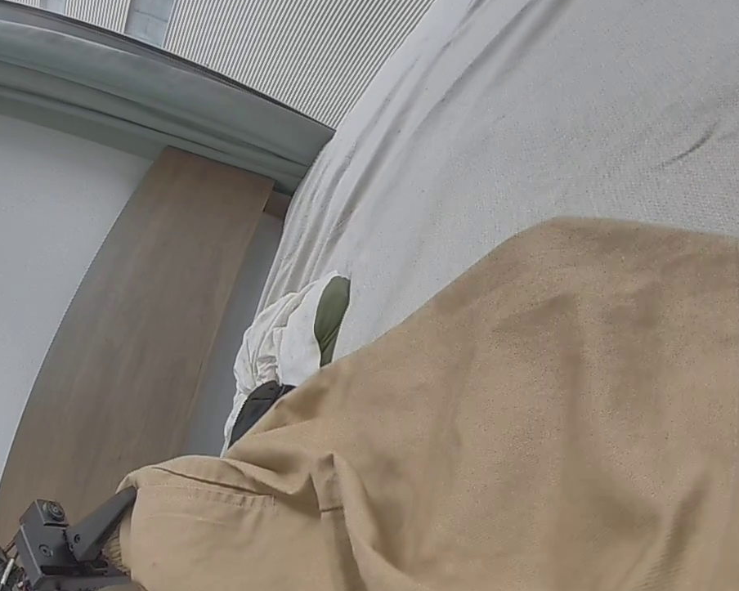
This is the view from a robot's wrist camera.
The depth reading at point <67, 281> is 1.065 metres.
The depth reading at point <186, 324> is 1.092 metres.
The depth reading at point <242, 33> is 1.191 metres.
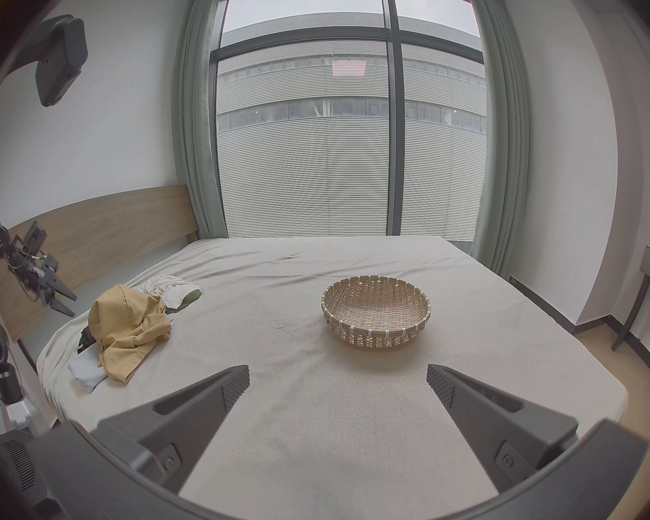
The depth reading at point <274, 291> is 0.685 metres.
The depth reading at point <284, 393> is 0.316 metres.
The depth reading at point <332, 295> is 0.537 metres.
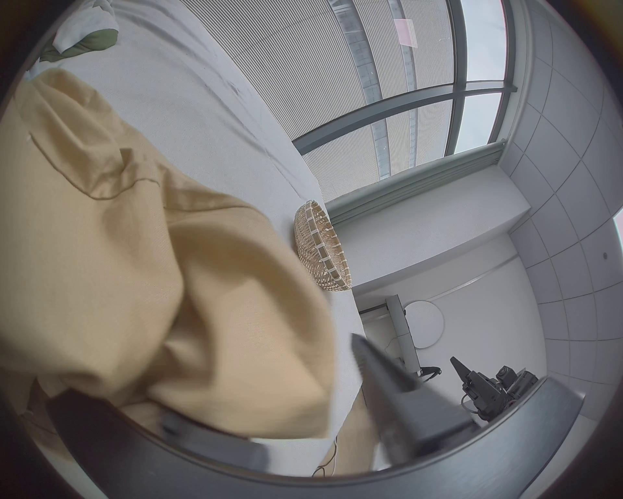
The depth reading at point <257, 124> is 0.479 metres.
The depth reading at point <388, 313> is 2.048 metres.
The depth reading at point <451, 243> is 1.466 metres.
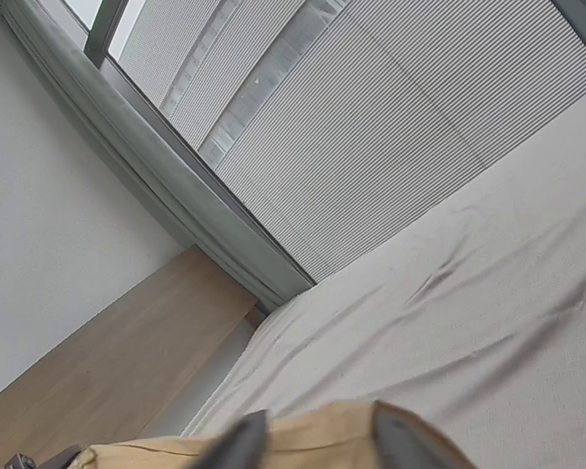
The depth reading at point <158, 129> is 1.415 metres.
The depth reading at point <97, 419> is 0.831 metres.
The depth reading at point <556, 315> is 0.262 metres.
